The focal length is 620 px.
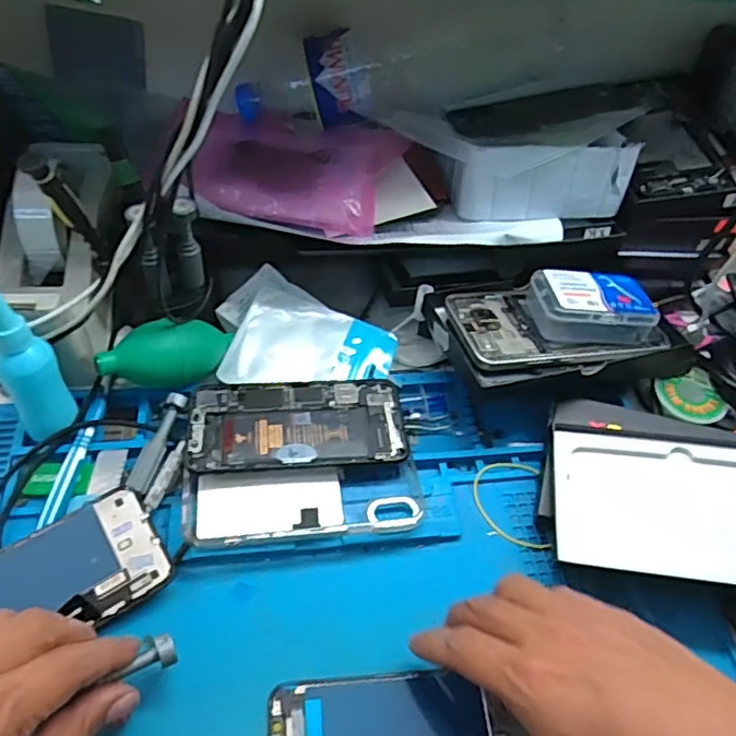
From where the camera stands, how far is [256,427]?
42.4 cm

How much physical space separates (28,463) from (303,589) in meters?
0.204

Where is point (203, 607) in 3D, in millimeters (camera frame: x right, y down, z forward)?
(-99, 144, 370)

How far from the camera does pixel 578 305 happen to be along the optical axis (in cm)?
43.6

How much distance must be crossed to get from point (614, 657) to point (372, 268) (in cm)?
35.8

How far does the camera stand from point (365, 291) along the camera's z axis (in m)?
0.536

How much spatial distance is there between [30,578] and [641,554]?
0.366 meters

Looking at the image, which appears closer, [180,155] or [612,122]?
[180,155]

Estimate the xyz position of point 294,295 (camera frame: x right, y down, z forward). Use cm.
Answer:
(-5.9, -5.9, 49.7)

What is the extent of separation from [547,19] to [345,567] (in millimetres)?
434

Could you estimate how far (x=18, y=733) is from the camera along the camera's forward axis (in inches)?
9.74

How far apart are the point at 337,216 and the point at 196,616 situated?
0.281 metres

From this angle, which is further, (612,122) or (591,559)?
(612,122)

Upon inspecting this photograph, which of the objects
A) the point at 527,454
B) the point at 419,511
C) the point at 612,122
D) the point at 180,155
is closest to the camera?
the point at 180,155

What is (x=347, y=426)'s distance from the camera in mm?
432

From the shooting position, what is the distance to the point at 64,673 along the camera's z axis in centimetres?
27.7

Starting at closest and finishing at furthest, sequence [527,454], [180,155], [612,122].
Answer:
[180,155]
[527,454]
[612,122]

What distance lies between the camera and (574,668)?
0.264m

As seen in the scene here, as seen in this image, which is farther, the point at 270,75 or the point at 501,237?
the point at 270,75

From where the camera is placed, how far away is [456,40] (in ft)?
1.561

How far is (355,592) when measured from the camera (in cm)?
38.1

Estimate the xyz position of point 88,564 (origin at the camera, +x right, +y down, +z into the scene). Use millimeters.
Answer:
(-169, 119, 373)

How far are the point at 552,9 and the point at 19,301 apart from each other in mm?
438
